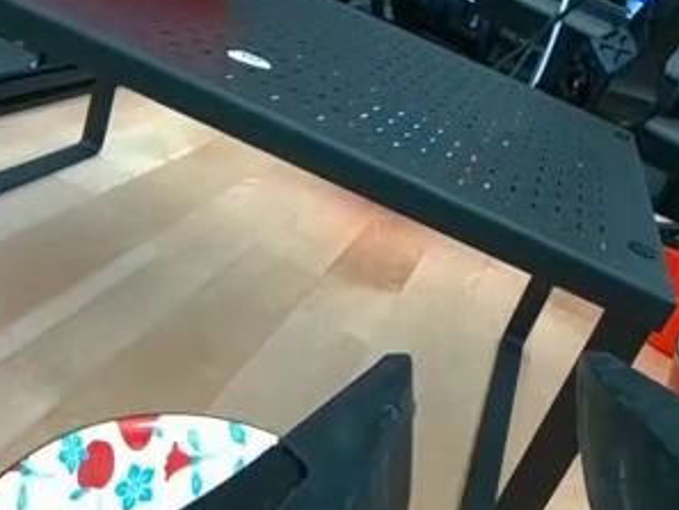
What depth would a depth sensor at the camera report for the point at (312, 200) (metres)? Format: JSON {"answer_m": 0.55}
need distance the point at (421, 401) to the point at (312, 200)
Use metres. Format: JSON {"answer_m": 0.21}
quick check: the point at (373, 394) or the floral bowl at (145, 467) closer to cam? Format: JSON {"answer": "point at (373, 394)"}
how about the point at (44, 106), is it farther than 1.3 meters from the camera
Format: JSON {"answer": false}
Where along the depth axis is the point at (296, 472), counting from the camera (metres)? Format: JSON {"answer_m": 0.07}
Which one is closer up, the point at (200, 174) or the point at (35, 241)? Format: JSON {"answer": "point at (35, 241)"}
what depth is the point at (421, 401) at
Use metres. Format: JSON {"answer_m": 0.39}
